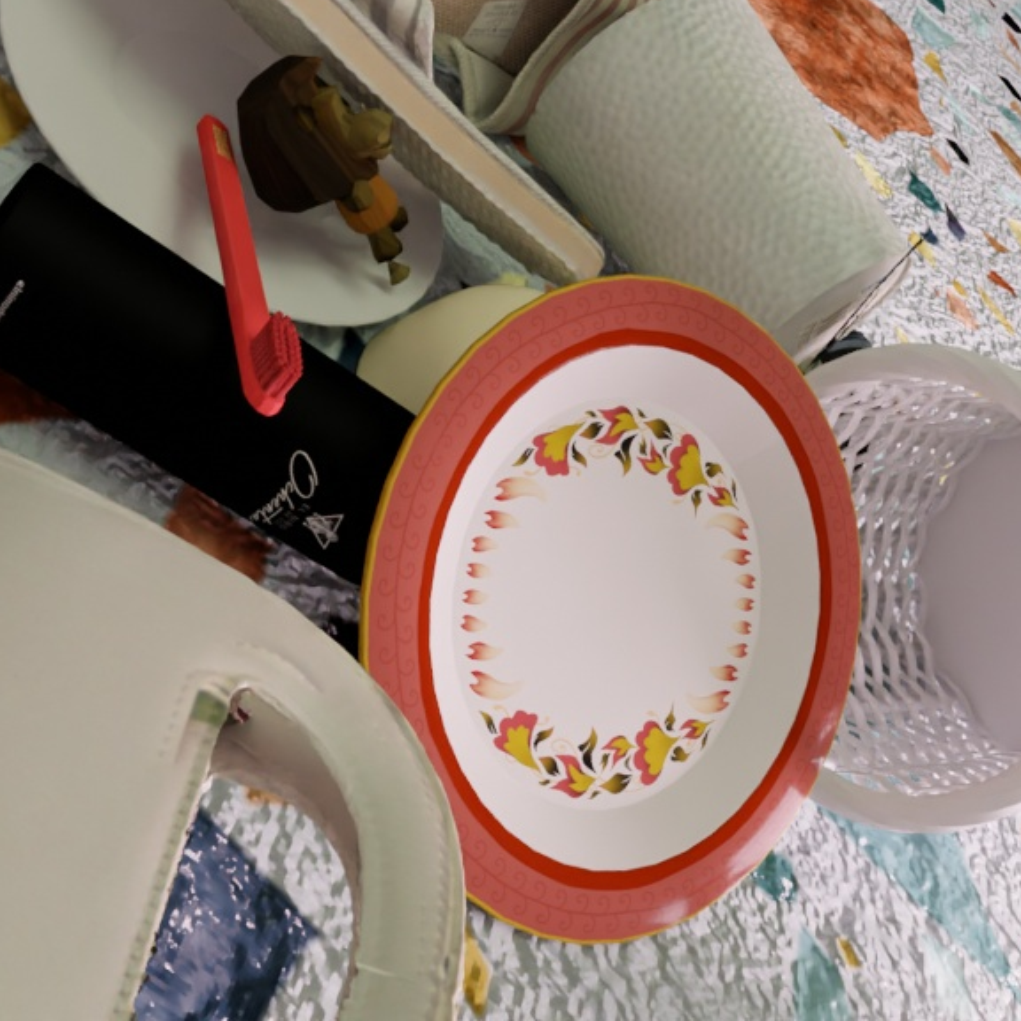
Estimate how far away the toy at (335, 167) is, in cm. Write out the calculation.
Edge pixels: (241, 93), (409, 221)
Real size ~ 8.2 cm
Size in pixels = sqrt((409 - 241)**2 + (221 - 93)**2) = 211 px
Focal length ~ 1630 px
Distance from the camera = focal length * real size / size in pixels = 1630 * 8.2 / 211 = 63.3 cm
